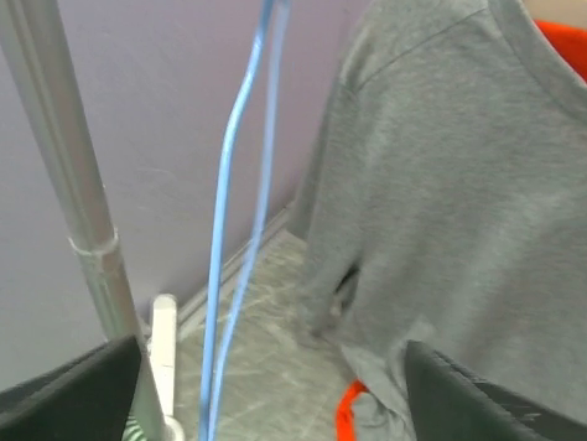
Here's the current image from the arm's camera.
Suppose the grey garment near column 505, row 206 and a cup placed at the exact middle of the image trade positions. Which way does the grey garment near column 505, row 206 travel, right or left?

left

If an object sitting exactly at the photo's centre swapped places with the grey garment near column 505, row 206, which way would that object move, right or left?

right

